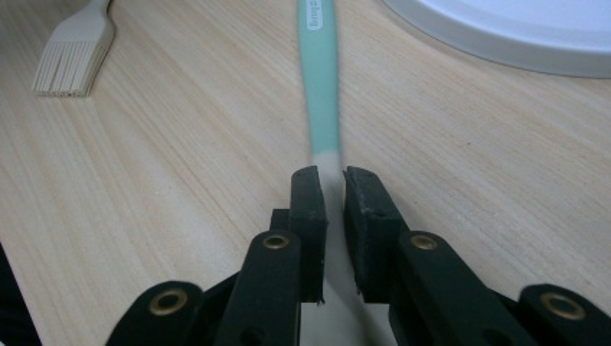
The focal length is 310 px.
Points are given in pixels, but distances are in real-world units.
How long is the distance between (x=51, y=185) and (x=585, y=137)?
0.216 metres

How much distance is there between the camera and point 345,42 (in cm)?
14.3

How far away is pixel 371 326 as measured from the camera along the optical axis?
0.273ft

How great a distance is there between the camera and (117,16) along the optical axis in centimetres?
17.5

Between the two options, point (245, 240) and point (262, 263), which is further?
point (245, 240)

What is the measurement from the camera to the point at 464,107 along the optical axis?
0.123 metres

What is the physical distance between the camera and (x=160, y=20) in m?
0.168

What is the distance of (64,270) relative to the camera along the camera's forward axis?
0.122 metres

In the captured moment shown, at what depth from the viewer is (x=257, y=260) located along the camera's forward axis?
0.063 m

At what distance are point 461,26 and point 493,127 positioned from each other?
43 millimetres

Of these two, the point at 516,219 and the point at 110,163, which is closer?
the point at 516,219

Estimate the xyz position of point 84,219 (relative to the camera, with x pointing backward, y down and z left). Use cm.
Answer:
(-12.9, 2.0, 9.2)

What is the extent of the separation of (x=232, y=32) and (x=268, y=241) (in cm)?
12.6

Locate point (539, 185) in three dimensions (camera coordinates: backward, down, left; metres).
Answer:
(-0.108, 0.004, -0.081)

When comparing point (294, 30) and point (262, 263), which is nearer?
point (262, 263)

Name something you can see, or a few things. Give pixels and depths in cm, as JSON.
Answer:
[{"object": "teal-handled utensil", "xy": [317, 80], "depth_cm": 13.3}, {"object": "pale pastry brush", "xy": [77, 49], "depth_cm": 16.0}]

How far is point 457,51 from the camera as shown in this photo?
133 mm

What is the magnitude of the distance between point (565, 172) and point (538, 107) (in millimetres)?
27
